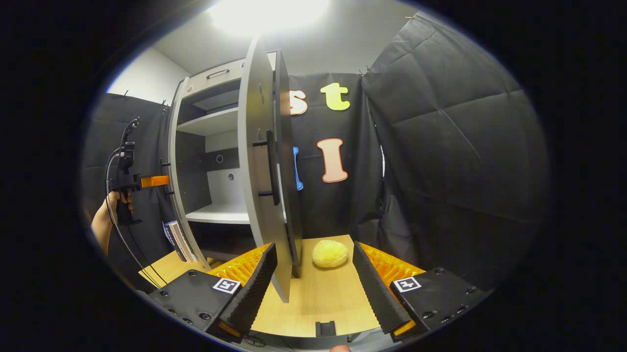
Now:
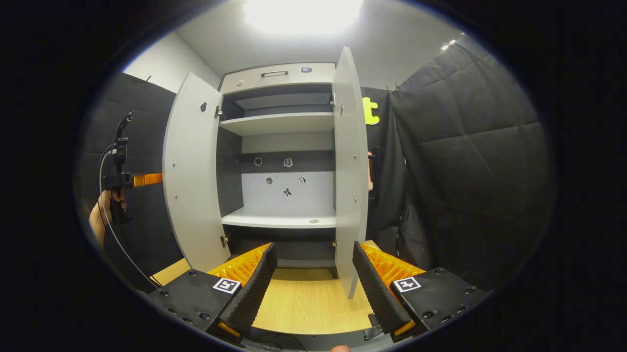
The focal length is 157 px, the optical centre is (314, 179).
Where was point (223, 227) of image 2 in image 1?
[189, 223]
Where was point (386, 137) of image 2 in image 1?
[360, 122]
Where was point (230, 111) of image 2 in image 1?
[188, 114]
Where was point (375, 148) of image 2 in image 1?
[345, 134]
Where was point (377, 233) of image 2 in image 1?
[356, 227]
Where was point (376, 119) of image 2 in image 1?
[346, 104]
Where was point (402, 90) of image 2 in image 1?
[373, 71]
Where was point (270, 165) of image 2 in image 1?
[230, 161]
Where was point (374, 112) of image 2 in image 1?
[344, 97]
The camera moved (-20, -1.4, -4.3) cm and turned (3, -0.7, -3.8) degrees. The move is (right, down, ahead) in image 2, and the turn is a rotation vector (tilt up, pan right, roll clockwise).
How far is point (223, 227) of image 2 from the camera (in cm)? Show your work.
In image 1: (189, 223)
Lens distortion: too large to triangulate
Estimated depth ≈ 56.0 cm
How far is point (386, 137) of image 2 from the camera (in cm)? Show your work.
In image 1: (360, 122)
Lens distortion: too large to triangulate
Estimated depth ≈ 110.9 cm
